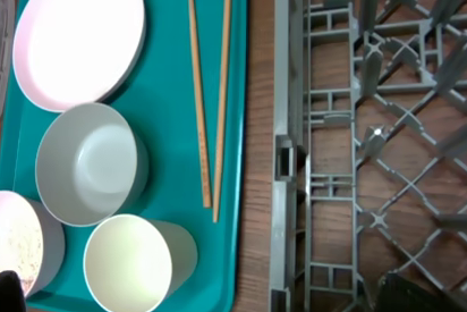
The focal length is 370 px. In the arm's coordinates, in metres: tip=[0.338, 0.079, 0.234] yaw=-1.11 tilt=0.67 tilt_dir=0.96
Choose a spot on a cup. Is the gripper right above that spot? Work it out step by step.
Cup: pixel (129, 263)
Where the gripper would land: (279, 246)
Gap right in the image ≈ -0.120 m
Gap up in the image ≈ -0.020 m
Image right, in the arm's axes = (cos(yaw), sin(yaw)) = (cos(-1.11), sin(-1.11)) = (0.445, -0.896)
Image up, in the arm's axes = (-sin(yaw), cos(yaw)) = (0.896, 0.445)
Move = gap right × image right + gap up × image up = -0.120 × (0.445, -0.896) + (-0.020) × (0.896, 0.445) = (-0.071, 0.099) m
Goal = tip + move = (0.338, 0.079) + (-0.071, 0.099) = (0.267, 0.178) m
Length of the move = √((-0.071)² + 0.099²) = 0.122 m
Lined up (within 0.02 m)? 0.122 ≥ 0.02, so no
